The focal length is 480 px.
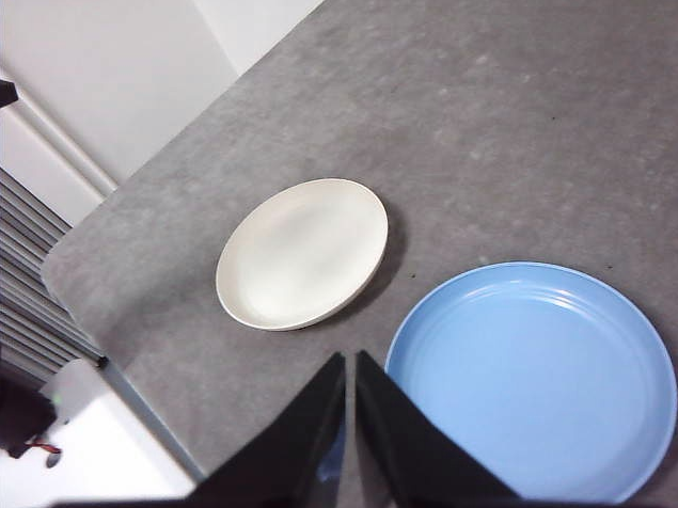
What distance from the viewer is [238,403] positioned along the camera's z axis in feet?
1.495

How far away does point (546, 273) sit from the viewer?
0.390m

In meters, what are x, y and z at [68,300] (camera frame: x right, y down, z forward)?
(-0.361, 0.062, 0.656)

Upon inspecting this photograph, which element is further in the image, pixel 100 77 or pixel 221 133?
pixel 100 77

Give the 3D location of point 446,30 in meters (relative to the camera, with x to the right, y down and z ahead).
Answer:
(0.159, -0.329, 0.707)

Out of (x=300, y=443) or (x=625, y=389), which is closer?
(x=300, y=443)

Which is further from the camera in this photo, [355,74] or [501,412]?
[355,74]

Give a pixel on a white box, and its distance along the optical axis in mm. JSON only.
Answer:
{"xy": [84, 446], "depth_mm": 499}

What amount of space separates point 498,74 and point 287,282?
0.371 metres

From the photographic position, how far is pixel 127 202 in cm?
75.4

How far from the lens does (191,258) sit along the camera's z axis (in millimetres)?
612

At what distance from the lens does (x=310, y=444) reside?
3.12 inches

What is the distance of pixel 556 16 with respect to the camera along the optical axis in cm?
62.8

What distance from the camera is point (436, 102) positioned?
0.616 meters

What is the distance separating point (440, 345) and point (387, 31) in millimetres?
569

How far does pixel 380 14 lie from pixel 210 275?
53.9 cm

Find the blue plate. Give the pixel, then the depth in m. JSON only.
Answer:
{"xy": [532, 378], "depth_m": 0.362}

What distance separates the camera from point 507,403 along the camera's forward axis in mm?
357

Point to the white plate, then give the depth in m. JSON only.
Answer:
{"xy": [302, 251], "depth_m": 0.538}

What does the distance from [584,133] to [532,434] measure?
31.5 centimetres
